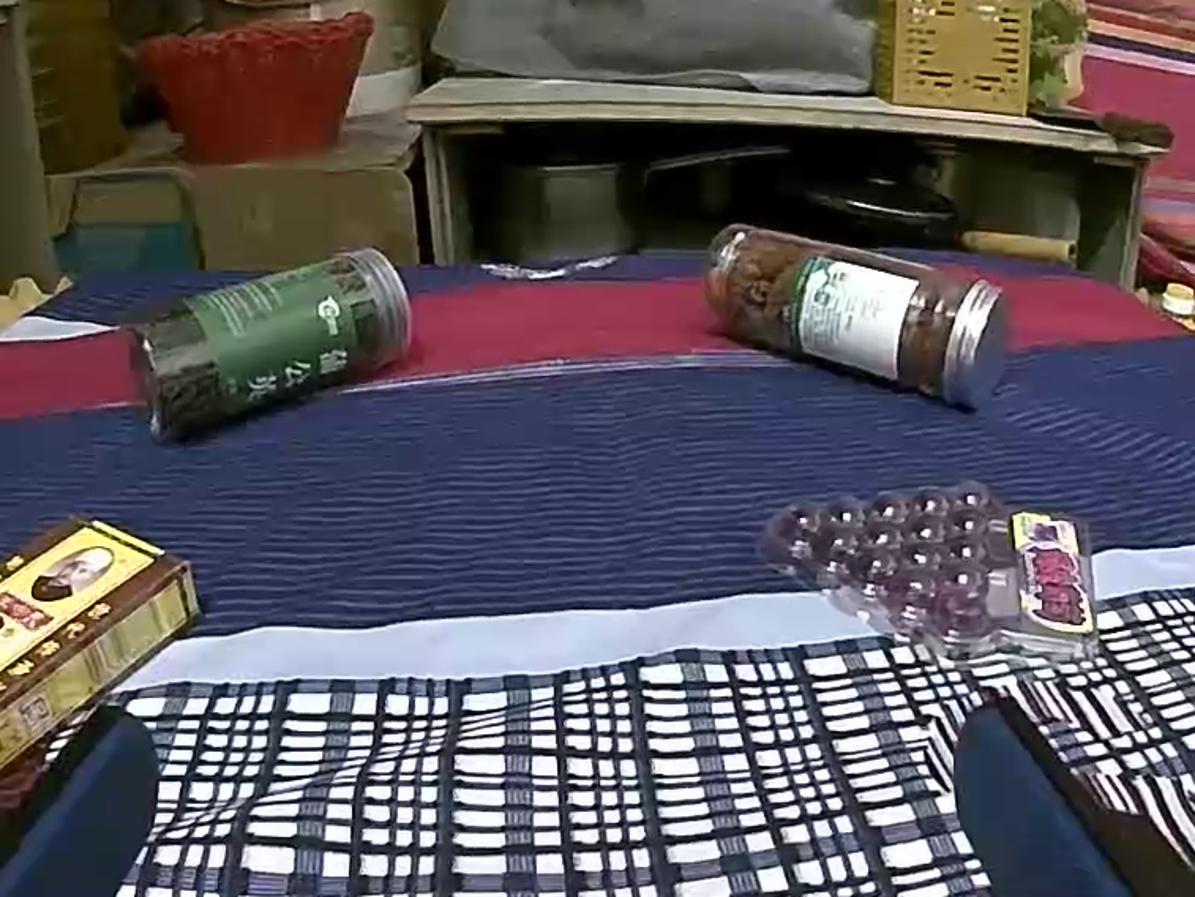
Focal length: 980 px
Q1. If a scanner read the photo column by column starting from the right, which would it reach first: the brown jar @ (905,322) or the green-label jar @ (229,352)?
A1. The brown jar

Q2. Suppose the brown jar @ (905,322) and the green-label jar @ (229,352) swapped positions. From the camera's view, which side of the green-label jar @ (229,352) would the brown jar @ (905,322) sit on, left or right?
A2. Left

